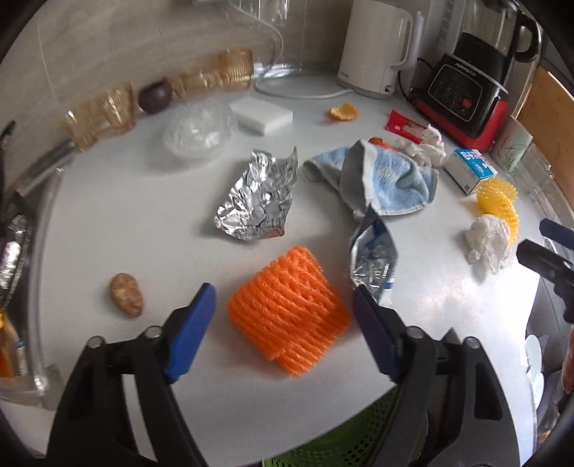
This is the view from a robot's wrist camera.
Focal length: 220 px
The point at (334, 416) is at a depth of 12 centimetres.
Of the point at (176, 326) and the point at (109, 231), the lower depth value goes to the point at (176, 326).
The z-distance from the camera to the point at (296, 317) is 13 centimetres.
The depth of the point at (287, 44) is 39 centimetres.
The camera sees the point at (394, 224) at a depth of 21 centimetres.
